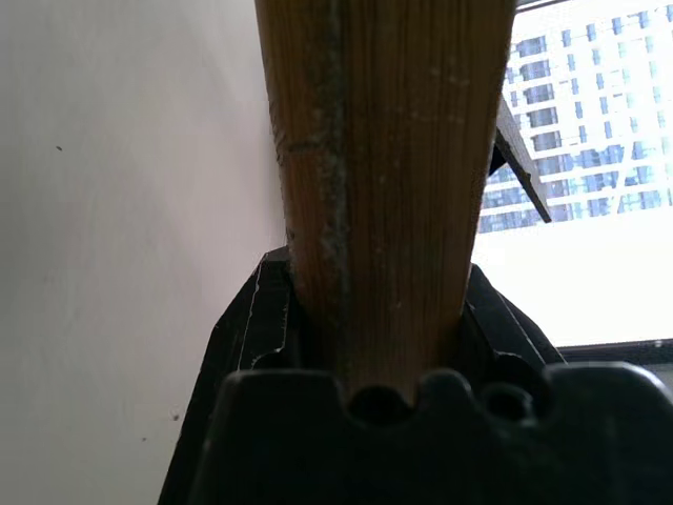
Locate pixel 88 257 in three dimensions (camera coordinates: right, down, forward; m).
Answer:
(-0.094, 0.002, 0.160)

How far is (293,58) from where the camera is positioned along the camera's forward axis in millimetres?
66

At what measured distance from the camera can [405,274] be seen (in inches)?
2.60

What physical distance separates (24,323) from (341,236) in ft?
0.403

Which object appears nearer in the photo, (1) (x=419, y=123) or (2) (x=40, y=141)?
(1) (x=419, y=123)

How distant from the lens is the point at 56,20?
161mm

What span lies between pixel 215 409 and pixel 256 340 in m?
0.011

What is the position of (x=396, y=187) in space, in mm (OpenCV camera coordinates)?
(10, -9, 60)

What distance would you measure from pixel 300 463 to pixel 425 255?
3.4 centimetres

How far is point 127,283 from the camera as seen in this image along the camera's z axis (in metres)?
0.177

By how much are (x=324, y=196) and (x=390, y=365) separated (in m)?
0.034

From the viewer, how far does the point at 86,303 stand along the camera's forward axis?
0.507 ft

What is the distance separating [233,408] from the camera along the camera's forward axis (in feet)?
0.192

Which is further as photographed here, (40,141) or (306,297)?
(40,141)

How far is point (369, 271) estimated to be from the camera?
0.215 feet

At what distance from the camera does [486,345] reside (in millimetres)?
64

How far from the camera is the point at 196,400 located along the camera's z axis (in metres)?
0.063

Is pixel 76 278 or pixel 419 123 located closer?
pixel 419 123

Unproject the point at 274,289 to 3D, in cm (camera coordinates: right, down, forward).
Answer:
(-1.0, 0.7, 7.5)
